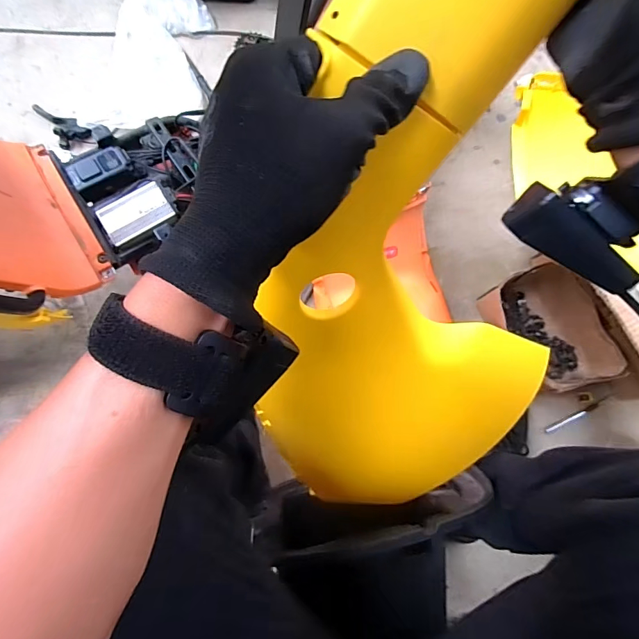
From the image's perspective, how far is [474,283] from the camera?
30.83 inches

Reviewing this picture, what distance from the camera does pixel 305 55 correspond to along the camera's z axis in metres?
0.17

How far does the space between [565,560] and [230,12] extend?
1.17 meters

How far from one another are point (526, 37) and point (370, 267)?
0.15 metres

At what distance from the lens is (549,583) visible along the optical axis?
36.5 centimetres

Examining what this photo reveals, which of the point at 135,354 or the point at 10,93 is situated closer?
the point at 135,354

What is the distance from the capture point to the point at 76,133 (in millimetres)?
778

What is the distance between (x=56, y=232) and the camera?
1.703ft

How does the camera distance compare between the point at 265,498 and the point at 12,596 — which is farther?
the point at 265,498

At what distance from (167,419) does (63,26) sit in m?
1.16

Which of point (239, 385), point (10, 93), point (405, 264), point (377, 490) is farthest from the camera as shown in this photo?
point (10, 93)

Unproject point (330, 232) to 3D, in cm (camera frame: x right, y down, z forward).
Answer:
(0.6, -5.3, 23.2)

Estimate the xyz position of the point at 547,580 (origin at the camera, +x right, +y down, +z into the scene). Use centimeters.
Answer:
(18.8, 21.2, 36.8)

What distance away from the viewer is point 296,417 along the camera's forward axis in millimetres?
396

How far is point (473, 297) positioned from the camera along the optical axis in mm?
776

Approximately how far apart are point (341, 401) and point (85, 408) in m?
0.28

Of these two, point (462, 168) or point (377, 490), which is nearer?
point (377, 490)

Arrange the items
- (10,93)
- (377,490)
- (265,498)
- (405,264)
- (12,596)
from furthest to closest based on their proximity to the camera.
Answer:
(10,93), (405,264), (265,498), (377,490), (12,596)

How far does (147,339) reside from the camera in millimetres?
150

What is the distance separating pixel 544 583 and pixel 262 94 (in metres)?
0.43

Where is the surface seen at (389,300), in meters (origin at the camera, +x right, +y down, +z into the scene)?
(0.053, -0.017, 0.303)

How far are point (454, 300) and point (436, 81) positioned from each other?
0.63m

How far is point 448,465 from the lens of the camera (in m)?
0.53
